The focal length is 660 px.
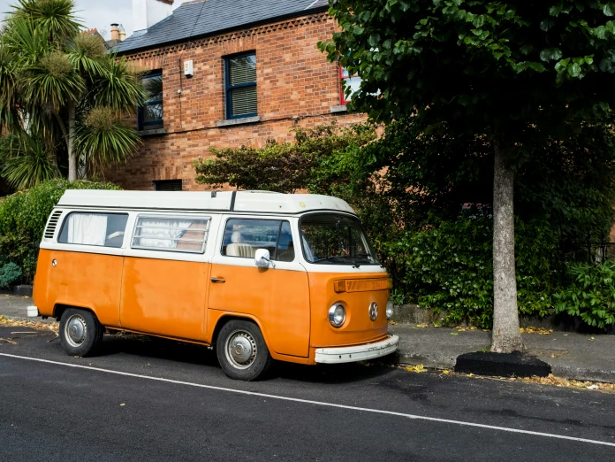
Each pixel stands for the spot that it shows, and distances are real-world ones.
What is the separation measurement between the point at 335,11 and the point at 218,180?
608 centimetres

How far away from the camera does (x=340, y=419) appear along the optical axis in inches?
233

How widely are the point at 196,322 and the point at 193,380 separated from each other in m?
0.66

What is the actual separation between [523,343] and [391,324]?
262cm

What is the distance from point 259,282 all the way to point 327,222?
44.4 inches

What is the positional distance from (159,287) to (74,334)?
1663mm

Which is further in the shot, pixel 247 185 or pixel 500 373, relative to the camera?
pixel 247 185

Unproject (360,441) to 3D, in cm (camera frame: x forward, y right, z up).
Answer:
(529, 43, -168)

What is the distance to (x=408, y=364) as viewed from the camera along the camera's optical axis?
851 centimetres

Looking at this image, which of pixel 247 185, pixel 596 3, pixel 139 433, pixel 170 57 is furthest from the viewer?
pixel 170 57

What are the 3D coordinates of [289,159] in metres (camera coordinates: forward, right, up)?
(13.14, -0.36, 1.41)

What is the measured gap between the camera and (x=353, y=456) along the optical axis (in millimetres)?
4930

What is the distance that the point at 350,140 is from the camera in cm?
1274

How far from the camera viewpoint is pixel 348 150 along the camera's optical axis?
1215 cm

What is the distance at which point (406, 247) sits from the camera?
34.8 feet

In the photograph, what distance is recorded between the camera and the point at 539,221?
1005 centimetres

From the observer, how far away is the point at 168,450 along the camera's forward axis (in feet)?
16.4

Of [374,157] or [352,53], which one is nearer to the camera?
[352,53]

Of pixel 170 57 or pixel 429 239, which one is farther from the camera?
pixel 170 57

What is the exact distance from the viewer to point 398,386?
24.0 feet

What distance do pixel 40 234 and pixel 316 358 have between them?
10081 millimetres

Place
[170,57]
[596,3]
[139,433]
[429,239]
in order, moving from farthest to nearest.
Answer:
[170,57], [429,239], [596,3], [139,433]

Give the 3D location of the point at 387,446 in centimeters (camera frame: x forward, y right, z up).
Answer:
(516, 62, -168)
